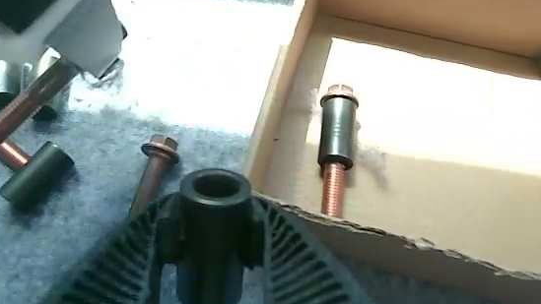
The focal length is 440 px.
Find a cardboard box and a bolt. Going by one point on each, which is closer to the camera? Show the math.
Cardboard box: at (435, 46), depth ≈ 27.3 cm
Bolt: at (338, 102), depth ≈ 23.0 cm
Depths: 23.0 < 27.3
Answer: bolt
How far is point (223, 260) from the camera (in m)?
0.114
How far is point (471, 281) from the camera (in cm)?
18.1
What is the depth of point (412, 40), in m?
0.275
